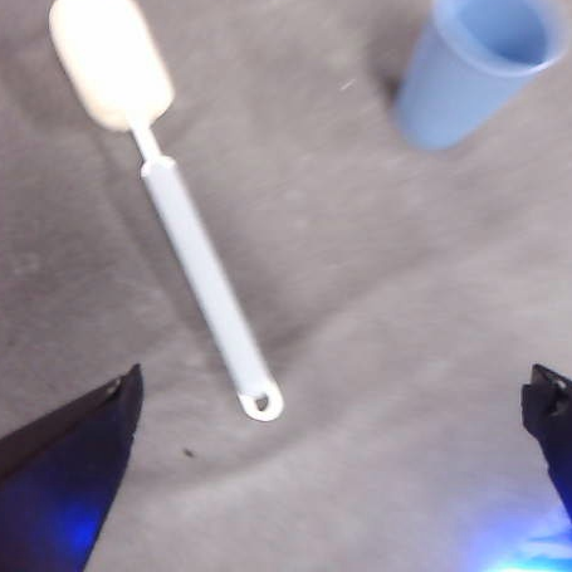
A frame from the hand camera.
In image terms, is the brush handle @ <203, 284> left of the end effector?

yes

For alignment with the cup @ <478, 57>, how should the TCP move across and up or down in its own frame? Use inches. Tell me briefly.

The gripper should go 3.3in right and 2.8in up.

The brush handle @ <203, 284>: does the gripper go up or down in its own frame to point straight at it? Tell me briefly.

Move down.

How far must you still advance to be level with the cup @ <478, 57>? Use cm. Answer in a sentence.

The remaining forward travel before the fingers are even with the cup @ <478, 57> is 24.3cm.

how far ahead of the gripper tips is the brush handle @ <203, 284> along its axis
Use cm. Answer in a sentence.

The approach depth from the fingertips to the brush handle @ <203, 284> is about 19.1cm.

